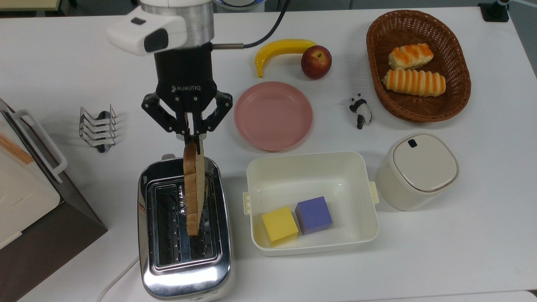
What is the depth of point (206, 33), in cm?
46.4
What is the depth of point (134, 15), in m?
0.442
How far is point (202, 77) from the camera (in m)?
0.496
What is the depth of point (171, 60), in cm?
47.0
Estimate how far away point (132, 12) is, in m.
0.451
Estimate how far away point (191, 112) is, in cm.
54.4
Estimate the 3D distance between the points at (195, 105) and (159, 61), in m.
0.079
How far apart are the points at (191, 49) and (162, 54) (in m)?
0.039
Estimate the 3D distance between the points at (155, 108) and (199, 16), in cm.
15.5
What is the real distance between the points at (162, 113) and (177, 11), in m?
0.166
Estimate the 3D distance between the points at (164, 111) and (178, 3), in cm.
17.6
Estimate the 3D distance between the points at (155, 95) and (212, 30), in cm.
12.7
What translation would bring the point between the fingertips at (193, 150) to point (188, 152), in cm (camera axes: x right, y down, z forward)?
-0.5, 0.2, -1.3
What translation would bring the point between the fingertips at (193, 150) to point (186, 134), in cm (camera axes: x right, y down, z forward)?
-0.5, -2.5, -2.7
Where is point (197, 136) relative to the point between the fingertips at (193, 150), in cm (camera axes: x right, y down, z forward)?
1.1, -2.2, -2.8
